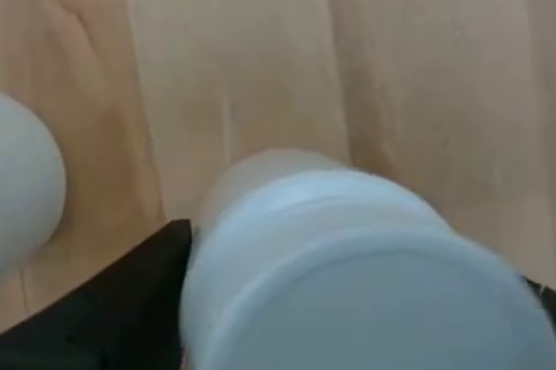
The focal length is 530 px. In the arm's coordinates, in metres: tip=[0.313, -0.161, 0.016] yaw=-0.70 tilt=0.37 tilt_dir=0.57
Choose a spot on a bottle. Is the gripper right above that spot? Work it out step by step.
Bottle: pixel (374, 293)
Spot straight below the gripper: (296, 247)
Offset right in the picture ~ -0.004 m
Offset up in the picture ~ 0.005 m (measured parallel to the ground, though from here the point appears below the landing spot)
Picture right, in the arm's axes = (cos(yaw), sin(yaw)) = (cos(-0.70), sin(-0.70)) = (0.765, -0.644)
Picture up, in the arm's axes = (-sin(yaw), cos(yaw)) = (0.644, 0.765)
Move = offset right * picture right + offset up * picture up = -0.004 * (0.765, -0.644) + 0.005 * (0.644, 0.765) = (0.000, 0.006) m
Goal = tip + move = (0.313, -0.161) + (0.000, 0.006) = (0.313, -0.155) m
Distance to move = sqrt(0.000**2 + 0.006**2) = 0.006 m
Lined up (within 0.02 m)? 0.006 < 0.02, so yes
